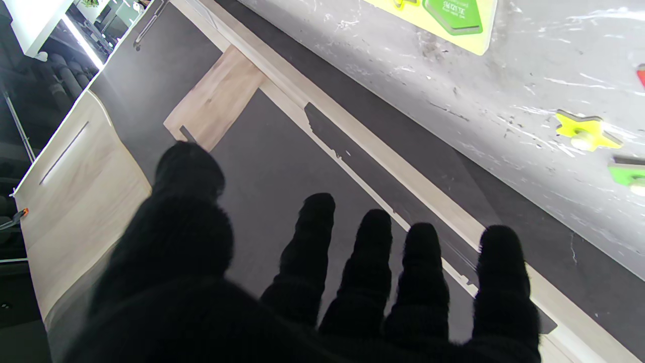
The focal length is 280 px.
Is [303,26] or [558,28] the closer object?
[558,28]

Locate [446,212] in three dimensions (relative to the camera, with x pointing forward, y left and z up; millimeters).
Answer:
(418, -185, -52)

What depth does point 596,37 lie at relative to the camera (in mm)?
132

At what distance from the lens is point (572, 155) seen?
225 mm

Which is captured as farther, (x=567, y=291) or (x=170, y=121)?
(x=170, y=121)

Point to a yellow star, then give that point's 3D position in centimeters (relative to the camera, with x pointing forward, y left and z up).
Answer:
(585, 134), at (19.3, -18.5, 3.1)

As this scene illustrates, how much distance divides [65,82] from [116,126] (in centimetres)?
252.1

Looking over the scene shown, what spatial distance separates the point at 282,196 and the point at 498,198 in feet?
1.229

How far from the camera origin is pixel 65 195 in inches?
28.58

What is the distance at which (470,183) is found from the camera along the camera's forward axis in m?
0.455

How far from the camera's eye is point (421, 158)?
1.649ft

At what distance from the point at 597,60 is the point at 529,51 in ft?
0.117

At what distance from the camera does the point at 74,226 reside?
0.690 metres

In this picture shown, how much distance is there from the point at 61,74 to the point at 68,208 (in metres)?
2.577

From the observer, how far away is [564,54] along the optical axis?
15.4 cm

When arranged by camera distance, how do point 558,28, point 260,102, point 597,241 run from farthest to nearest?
point 260,102, point 597,241, point 558,28

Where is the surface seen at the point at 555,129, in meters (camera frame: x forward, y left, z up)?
(0.213, -0.180, 0.037)

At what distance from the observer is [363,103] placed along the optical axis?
1.652ft
